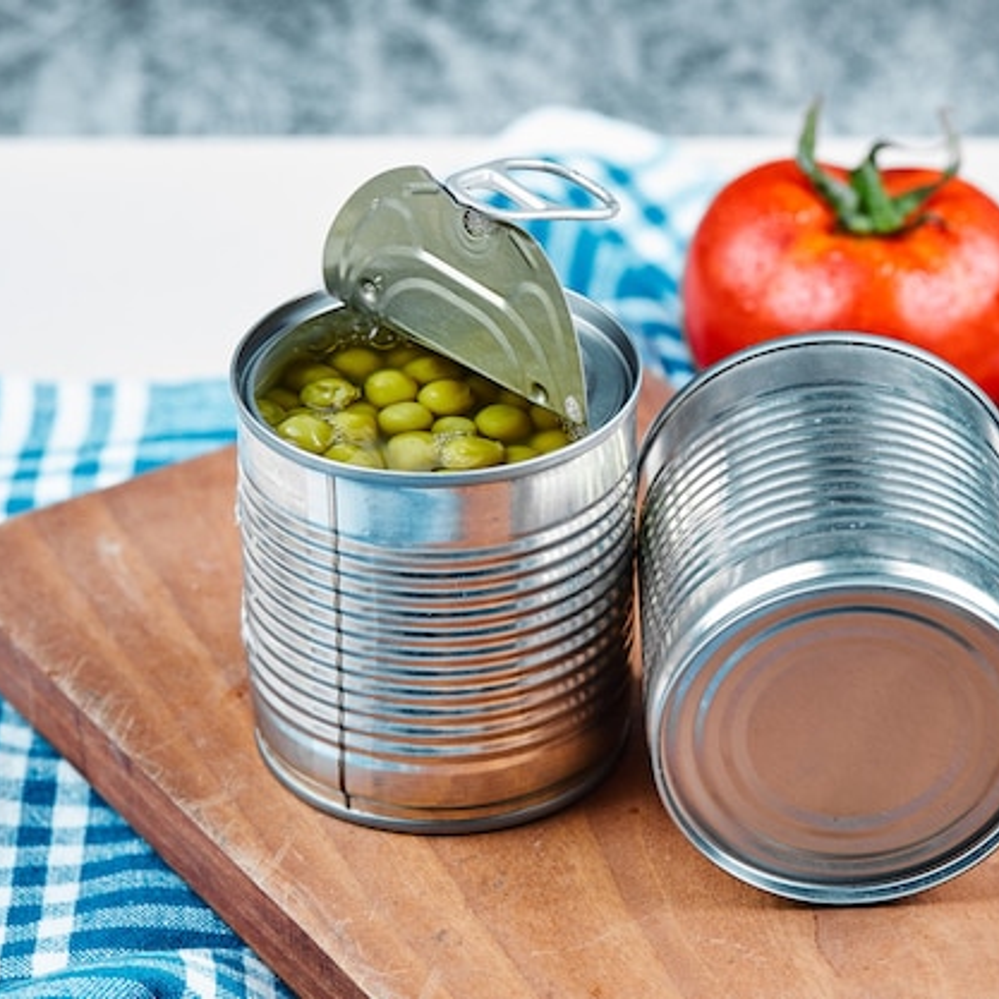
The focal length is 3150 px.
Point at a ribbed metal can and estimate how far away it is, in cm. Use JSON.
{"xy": [839, 621], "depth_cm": 55.2}
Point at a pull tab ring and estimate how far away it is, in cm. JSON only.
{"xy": [525, 195], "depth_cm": 57.0}
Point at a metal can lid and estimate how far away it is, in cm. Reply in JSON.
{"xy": [854, 734], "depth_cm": 56.6}
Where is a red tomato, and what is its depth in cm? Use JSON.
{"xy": [861, 274], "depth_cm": 74.4}
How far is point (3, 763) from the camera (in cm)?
65.7
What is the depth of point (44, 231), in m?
0.912
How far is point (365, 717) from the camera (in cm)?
58.6
